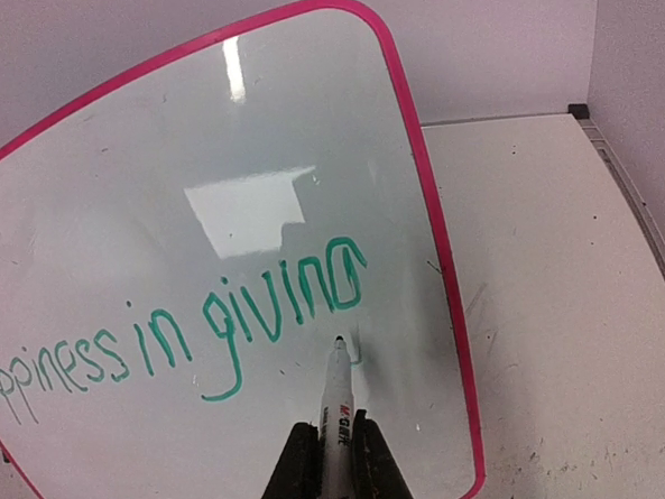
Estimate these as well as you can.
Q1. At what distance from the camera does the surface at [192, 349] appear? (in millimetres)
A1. Roughly 173 millimetres.

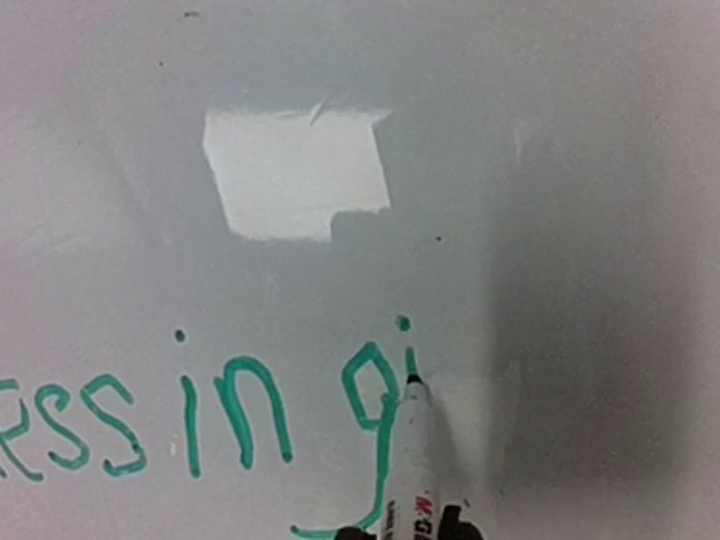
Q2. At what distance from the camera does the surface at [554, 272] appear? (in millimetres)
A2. Roughly 139 millimetres.

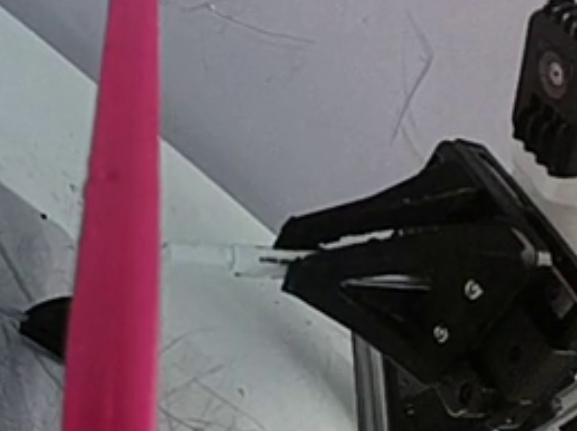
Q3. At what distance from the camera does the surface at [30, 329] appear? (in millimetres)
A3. Roughly 385 millimetres.

